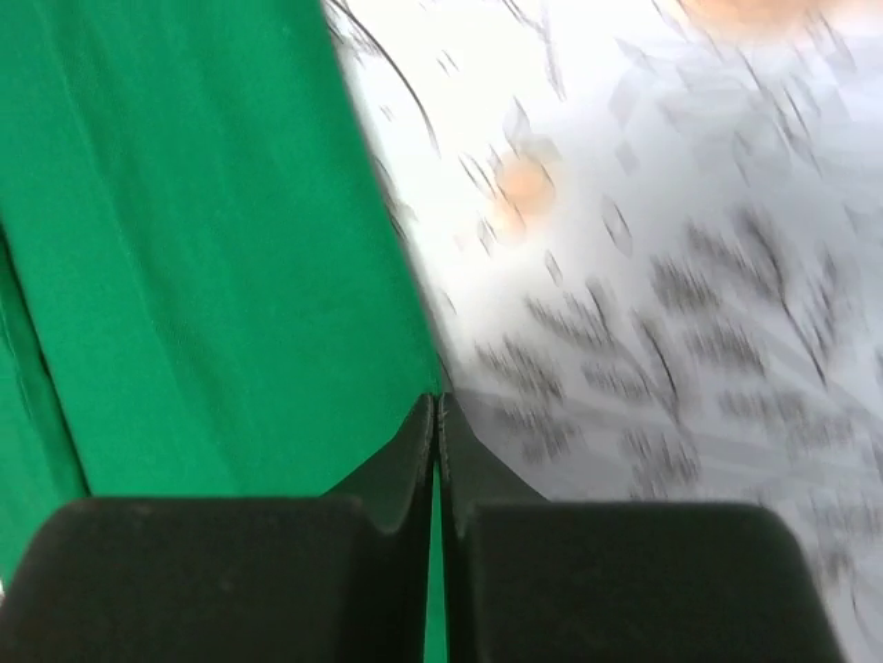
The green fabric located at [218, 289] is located 0.083 m from the end effector's fingertips.
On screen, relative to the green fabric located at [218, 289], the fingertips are lower.
